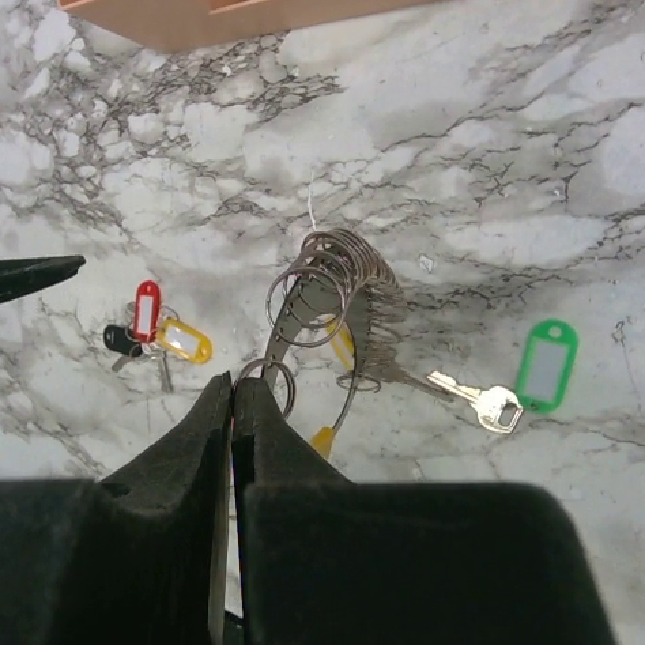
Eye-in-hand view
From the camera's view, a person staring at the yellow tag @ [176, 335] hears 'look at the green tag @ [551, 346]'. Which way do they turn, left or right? right
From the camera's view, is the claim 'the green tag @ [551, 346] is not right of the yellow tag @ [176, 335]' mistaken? yes
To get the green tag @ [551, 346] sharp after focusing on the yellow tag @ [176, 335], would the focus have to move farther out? no
